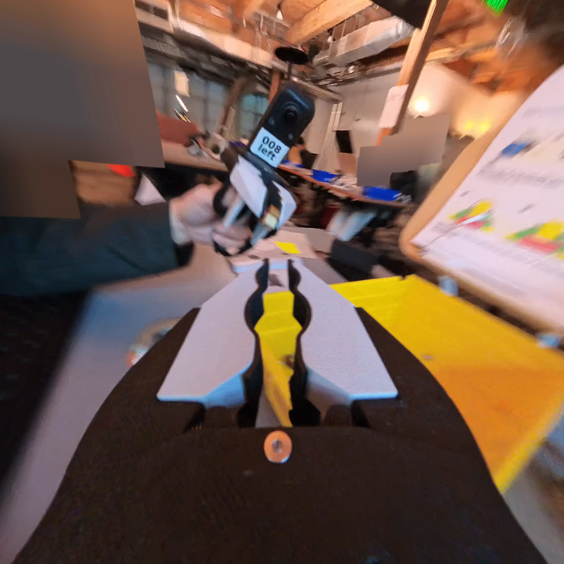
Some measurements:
1. Say how far the instruction sheet near (500, 207) is from point (302, 55). Roughly is fine. Spell it out.
Three thousand three hundred fifty-seven millimetres.
2. Say how far point (243, 196) is from point (279, 310). Roughly is fine. Spell it out.
One hundred forty-four millimetres.
3. Say how far point (387, 455) is from point (335, 205). Roughly is fine. Spell it out.
Three thousand six hundred nineteen millimetres.
